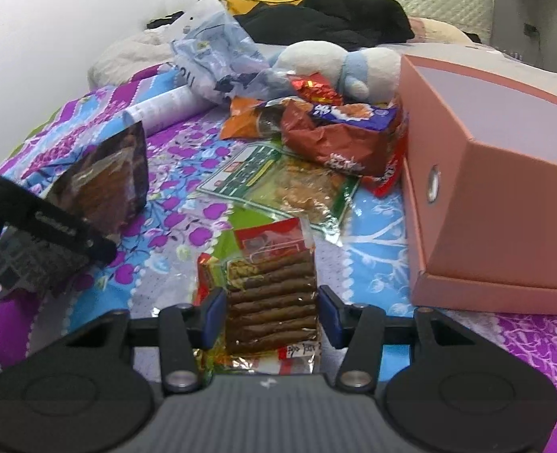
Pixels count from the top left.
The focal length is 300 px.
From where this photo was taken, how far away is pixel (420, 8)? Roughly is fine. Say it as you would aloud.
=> One thousand three hundred fourteen millimetres
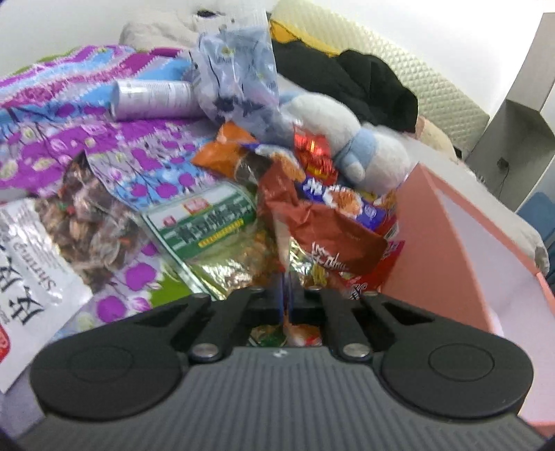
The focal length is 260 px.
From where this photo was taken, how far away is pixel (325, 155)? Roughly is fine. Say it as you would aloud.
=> Three hundred twenty-one millimetres
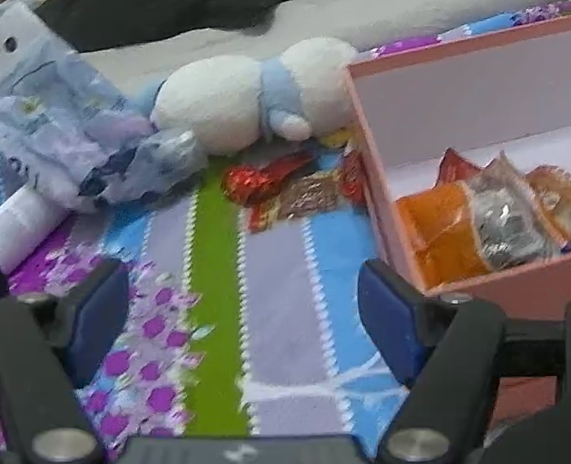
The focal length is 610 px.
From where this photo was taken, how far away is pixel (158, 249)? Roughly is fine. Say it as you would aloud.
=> Five hundred forty-nine millimetres
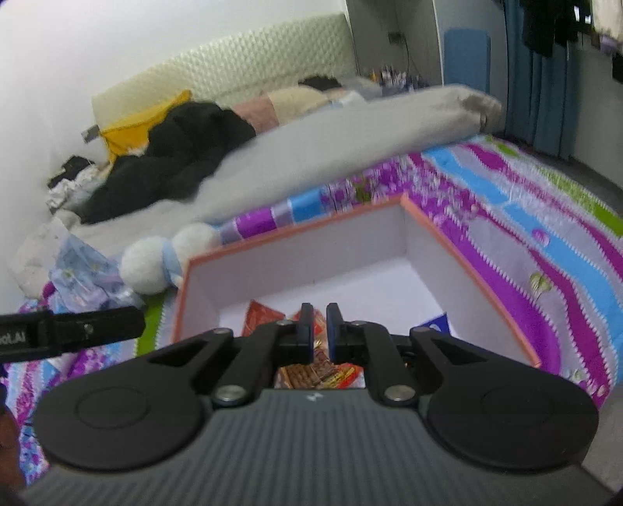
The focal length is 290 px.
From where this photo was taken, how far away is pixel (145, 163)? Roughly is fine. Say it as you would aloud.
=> Seven hundred thirty-six millimetres
